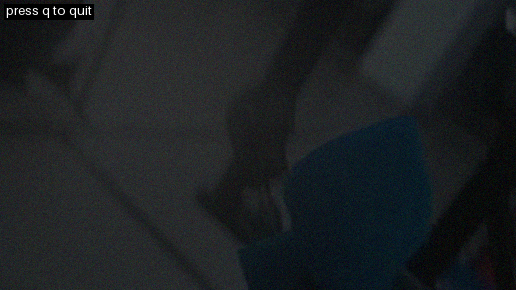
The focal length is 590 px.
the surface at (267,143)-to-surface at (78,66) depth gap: 190.9 centimeters.
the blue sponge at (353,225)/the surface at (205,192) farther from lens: The surface at (205,192).
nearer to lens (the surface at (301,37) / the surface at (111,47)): The surface at (301,37).
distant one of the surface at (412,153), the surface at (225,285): The surface at (225,285).
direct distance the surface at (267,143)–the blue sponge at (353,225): 59.7 centimeters.
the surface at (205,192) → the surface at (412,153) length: 64.8 centimeters.
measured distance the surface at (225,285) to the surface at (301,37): 158.8 centimeters.
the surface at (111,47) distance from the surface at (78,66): 97.6 centimeters.
